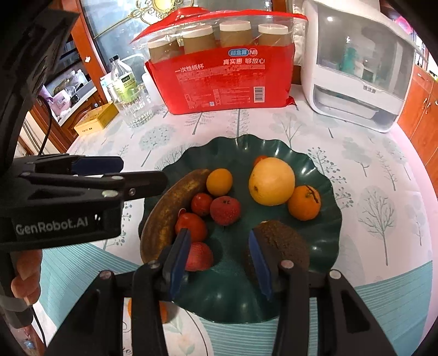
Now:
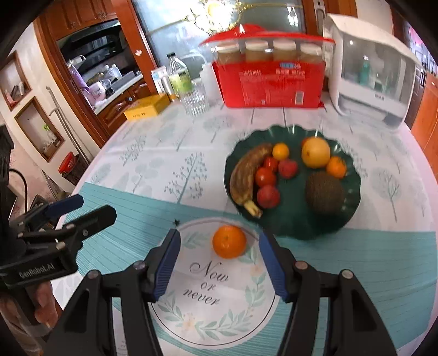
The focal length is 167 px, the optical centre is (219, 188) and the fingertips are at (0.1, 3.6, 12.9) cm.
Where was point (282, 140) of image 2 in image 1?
[227, 158]
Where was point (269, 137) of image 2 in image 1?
[209, 156]
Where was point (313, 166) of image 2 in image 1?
[267, 202]
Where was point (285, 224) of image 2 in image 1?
[214, 303]
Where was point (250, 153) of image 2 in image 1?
[170, 191]
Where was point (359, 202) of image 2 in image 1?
[337, 254]
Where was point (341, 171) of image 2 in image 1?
[311, 210]
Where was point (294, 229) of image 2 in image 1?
[228, 308]
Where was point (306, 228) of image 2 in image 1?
[248, 306]
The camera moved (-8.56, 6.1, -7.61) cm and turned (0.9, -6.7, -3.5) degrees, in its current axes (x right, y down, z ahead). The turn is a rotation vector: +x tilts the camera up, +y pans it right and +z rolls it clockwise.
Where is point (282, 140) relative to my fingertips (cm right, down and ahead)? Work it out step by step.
Match in image 1: (227, 158)
Lens distortion: too large to triangulate
Depth ~ 31.2 cm
Right of the camera ~ 12.7 cm
Down from the camera ~ -9.8 cm
Offset = (right, down, depth) - fingertips = (12.7, -9.8, 31.2) - (0.1, 3.6, 12.9) = (12.6, -13.4, 18.3) cm
If I closed now, would that point be between the fingertips? no
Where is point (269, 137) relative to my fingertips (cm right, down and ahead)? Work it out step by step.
Match in image 1: (209, 156)
Lens distortion: too large to triangulate
Depth ~ 31.7 cm
Right of the camera ~ 10.1 cm
Down from the camera ~ -10.3 cm
Offset = (right, down, depth) - fingertips = (10.1, -10.3, 31.7) - (0.1, 3.6, 12.9) = (10.0, -13.9, 18.8) cm
If I closed now, would that point be between the fingertips? no
